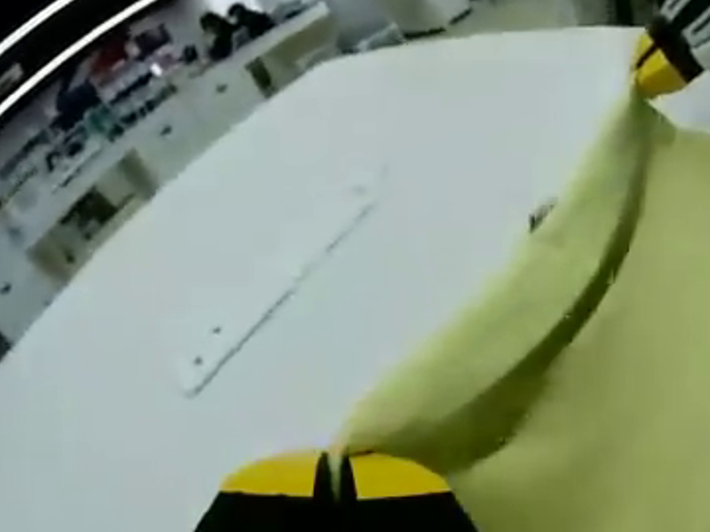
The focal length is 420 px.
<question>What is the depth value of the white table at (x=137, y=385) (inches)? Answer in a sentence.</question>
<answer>The estimated depth of the white table at (x=137, y=385) from the camera is 14.2 in.</answer>
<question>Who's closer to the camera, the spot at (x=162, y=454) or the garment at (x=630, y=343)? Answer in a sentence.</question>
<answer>Of the two, the spot at (x=162, y=454) and the garment at (x=630, y=343), the one nearest the camera is the garment at (x=630, y=343).</answer>
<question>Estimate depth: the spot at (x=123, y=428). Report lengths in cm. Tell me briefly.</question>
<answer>The spot at (x=123, y=428) is at a depth of 32.1 cm.</answer>
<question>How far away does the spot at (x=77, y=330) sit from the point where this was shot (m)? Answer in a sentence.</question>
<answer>In this image, the depth of the spot at (x=77, y=330) is roughly 0.527 m.</answer>
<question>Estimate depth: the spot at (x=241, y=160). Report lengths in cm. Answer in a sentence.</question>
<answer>From the lens, the spot at (x=241, y=160) is about 68.8 cm away.</answer>
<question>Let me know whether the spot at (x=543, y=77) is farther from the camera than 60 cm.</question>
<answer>no</answer>
